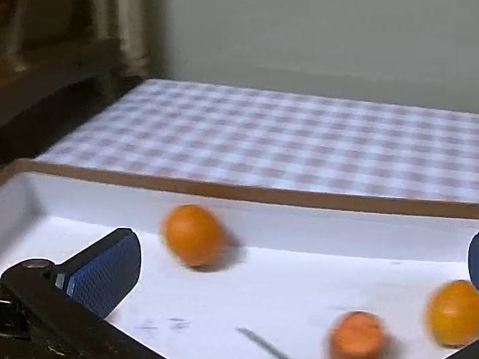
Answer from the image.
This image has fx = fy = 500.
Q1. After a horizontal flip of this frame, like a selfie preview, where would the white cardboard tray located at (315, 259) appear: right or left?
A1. left

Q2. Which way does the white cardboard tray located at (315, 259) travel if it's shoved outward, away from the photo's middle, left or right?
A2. right

